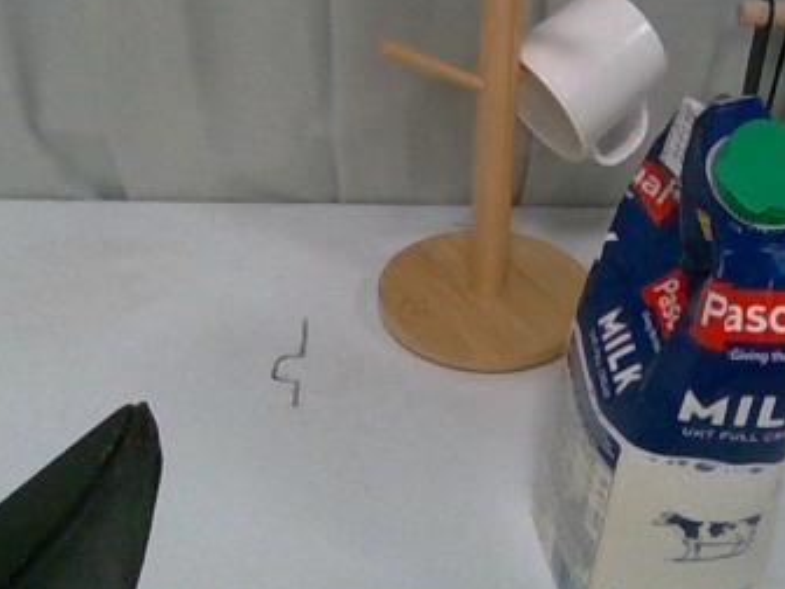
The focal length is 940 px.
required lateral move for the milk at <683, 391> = right
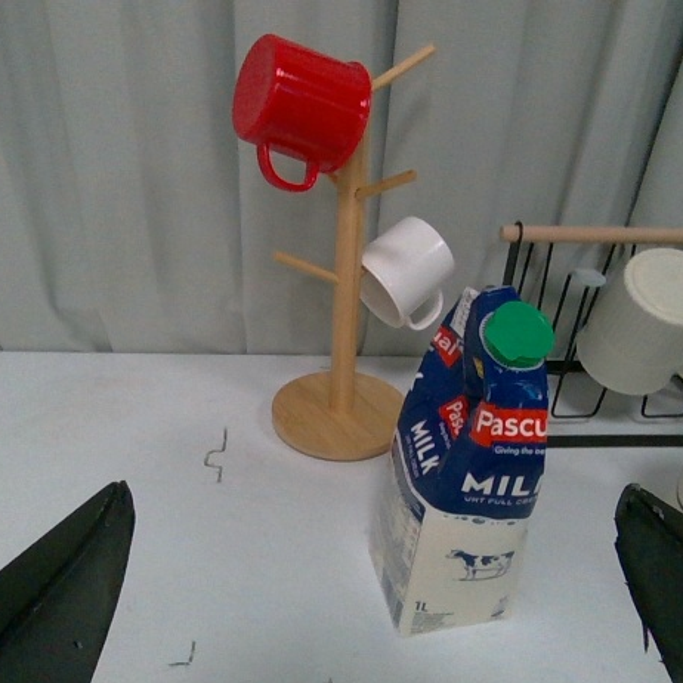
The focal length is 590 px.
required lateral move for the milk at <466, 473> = right
